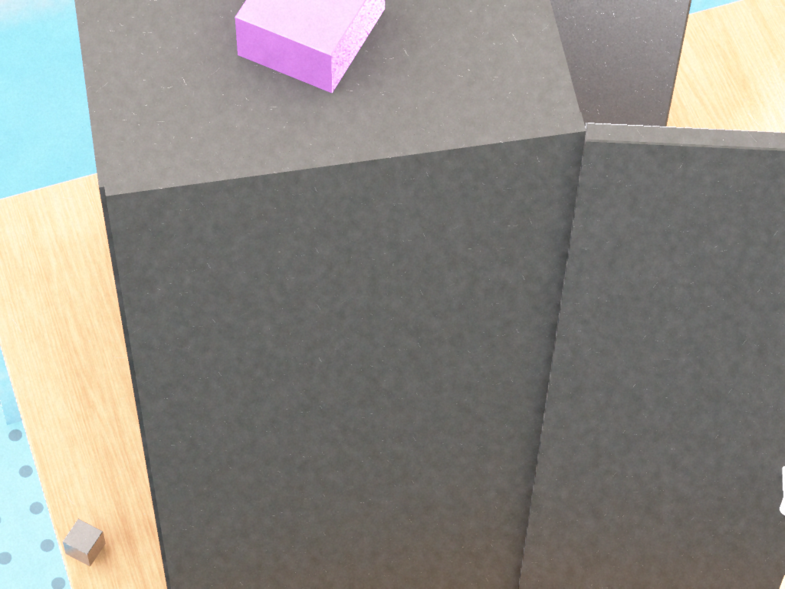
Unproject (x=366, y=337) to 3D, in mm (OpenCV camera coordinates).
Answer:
(-18, 30, 1559)

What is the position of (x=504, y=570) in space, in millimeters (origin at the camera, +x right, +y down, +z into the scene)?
(96, 235, 1934)

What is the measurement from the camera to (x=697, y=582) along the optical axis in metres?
1.927

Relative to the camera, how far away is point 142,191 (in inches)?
53.73

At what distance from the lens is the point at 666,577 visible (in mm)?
1921

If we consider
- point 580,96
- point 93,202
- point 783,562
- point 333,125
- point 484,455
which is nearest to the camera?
point 333,125

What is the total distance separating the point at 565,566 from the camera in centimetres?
191.2

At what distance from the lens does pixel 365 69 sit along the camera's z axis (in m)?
1.415

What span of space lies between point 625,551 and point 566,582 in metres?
0.079

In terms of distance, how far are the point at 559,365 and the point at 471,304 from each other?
0.366 feet

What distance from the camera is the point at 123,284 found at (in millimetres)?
1448

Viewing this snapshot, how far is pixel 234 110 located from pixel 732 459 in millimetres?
545

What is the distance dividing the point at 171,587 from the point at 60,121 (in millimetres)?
746

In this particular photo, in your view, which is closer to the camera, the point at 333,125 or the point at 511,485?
the point at 333,125

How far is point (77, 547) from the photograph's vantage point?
1990 mm

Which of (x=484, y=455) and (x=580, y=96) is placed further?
(x=580, y=96)

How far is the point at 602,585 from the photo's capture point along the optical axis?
76.42 inches

